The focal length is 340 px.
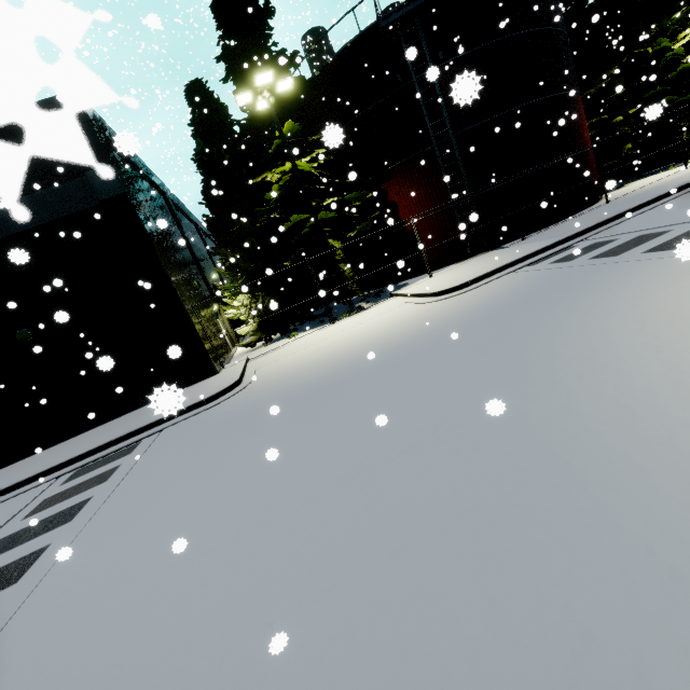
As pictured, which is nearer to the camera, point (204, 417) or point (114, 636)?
point (114, 636)

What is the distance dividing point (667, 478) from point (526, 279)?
329 inches

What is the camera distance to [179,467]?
6668 mm

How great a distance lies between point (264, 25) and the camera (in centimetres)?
1719

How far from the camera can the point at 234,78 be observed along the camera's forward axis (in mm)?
15719

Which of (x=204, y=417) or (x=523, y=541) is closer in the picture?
(x=523, y=541)

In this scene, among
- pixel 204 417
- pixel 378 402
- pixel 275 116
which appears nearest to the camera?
pixel 378 402

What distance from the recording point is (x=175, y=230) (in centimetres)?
1988

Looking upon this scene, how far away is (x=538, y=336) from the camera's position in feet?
19.2

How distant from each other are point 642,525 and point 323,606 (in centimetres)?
233

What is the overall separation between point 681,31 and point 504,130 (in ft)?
46.7

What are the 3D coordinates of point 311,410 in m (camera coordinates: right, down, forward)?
(-0.67, 1.29, 6.82)

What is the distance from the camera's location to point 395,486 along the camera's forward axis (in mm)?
3666

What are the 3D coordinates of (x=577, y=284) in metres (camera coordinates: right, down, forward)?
(5.21, -1.37, 7.74)

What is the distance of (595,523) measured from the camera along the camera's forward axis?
244 cm

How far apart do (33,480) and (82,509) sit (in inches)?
197

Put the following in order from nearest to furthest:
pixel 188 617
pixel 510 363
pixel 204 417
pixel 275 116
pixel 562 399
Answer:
pixel 188 617
pixel 562 399
pixel 510 363
pixel 204 417
pixel 275 116

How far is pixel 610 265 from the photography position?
316 inches

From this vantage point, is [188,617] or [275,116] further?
[275,116]

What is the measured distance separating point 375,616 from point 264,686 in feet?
2.76

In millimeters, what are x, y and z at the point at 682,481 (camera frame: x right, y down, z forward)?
(2447, 988, 2498)

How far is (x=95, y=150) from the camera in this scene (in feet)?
39.9

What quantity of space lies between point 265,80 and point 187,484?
14700 mm
